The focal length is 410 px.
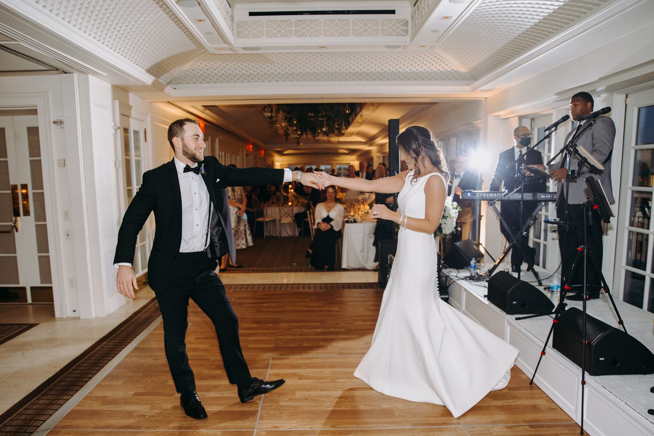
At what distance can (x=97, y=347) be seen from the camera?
12.6ft

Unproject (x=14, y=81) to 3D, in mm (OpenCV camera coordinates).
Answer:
(-3313, -1443, 4367)

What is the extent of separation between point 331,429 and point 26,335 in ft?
11.3

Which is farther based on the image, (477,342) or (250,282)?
(250,282)

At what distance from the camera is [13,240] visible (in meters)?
5.18

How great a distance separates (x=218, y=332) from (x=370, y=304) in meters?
2.63

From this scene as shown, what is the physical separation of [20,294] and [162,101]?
3.23 m

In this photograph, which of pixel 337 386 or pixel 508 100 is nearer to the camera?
pixel 337 386

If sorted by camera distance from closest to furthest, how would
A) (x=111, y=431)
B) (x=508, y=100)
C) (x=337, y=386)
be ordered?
(x=111, y=431)
(x=337, y=386)
(x=508, y=100)

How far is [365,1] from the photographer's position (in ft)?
14.0

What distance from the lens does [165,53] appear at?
4.78 meters

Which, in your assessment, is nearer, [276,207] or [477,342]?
[477,342]

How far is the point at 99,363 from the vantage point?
11.4 ft

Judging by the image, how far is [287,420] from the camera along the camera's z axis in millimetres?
2607

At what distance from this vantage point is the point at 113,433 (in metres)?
2.49

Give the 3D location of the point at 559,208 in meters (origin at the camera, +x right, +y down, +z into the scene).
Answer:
(2.25, -0.09, 3.99)

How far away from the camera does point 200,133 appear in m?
2.54

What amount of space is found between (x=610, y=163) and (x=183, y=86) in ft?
16.9

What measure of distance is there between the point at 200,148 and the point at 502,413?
2544 mm

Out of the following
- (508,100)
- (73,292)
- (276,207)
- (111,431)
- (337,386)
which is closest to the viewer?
(111,431)

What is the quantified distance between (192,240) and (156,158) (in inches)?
180

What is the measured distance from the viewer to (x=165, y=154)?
7027 millimetres

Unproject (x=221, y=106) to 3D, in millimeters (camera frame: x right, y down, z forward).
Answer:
(-2148, -2272, 8375)
